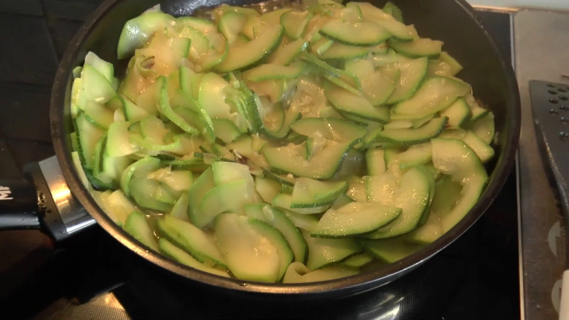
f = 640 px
<question>how big is the sliced zucchini @ (x=310, y=166) lengthwise
Round it. Reply in plain English.</question>
<answer>About 5 cm, I think.</answer>
<question>Give me the range from the camera to the sliced zucchini @ (x=310, y=166). Round it. Reply in plain English.</question>
<answer>About 40 cm.</answer>
